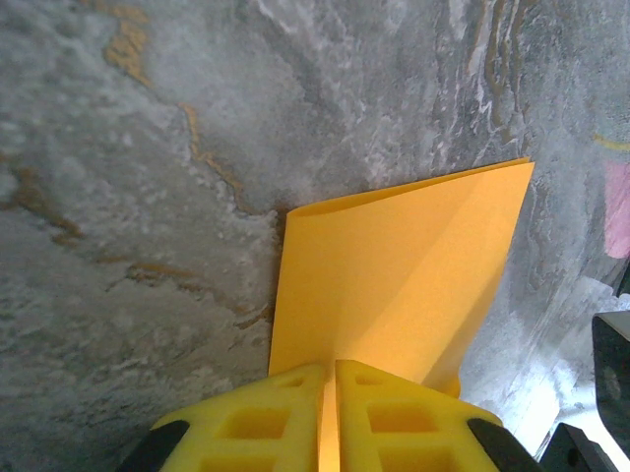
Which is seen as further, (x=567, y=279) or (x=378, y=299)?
(x=567, y=279)

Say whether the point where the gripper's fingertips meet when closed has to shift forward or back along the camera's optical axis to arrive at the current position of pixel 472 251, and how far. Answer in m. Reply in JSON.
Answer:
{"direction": "forward", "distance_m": 0.027}

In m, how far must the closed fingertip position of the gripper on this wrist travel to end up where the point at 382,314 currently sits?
0.022

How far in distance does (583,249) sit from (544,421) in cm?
38.1

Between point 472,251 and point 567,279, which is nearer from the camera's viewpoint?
point 472,251

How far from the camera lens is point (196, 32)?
45mm

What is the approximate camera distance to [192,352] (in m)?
0.064

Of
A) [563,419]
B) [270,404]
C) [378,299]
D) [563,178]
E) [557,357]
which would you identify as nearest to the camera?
[270,404]

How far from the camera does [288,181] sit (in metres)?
0.063

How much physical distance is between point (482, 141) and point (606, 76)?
0.083 metres

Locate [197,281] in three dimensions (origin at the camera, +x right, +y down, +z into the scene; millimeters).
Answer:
(-19, 7, 59)

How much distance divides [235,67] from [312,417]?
0.182 feet

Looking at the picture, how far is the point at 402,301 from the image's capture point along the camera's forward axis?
0.336 ft

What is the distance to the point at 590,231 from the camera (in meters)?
0.225

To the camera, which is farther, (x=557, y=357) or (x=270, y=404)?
(x=557, y=357)

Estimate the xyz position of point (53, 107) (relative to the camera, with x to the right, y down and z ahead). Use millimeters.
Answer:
(-27, -13, 39)

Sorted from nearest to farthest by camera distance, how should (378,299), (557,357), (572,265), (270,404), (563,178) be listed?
(270,404) < (378,299) < (563,178) < (572,265) < (557,357)

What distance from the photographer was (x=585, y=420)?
58.5 cm

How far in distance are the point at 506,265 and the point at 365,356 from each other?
0.263 ft

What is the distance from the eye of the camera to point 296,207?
0.067 metres

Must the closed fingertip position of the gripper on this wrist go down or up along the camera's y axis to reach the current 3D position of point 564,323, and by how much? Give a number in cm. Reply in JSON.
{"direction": "down", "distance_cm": 3.1}

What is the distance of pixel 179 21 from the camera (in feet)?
0.142

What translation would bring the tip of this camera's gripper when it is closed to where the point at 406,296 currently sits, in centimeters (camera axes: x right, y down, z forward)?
(2.2, -1.9, 1.0)

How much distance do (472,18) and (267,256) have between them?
6.3 centimetres

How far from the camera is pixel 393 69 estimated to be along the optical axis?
0.068 metres

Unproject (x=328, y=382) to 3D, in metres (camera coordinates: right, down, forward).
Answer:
(0.002, 0.036, 0.096)

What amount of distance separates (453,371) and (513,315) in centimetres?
5.1
